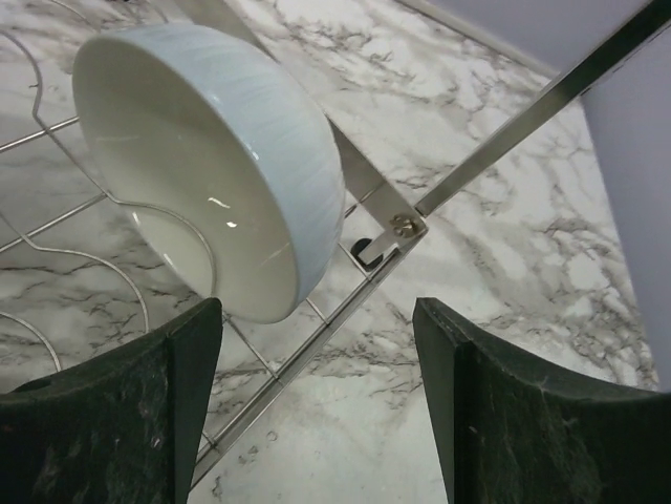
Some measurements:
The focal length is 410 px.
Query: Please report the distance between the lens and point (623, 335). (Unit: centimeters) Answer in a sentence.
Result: The distance from the camera to point (623, 335) is 38.9 cm.
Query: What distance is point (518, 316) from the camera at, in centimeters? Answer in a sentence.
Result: Measured from the camera, point (518, 316) is 34.0 cm away.
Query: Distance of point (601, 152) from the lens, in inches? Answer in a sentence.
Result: Point (601, 152) lies at roughly 20.7 in from the camera.
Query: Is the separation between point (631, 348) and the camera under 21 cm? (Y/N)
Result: N
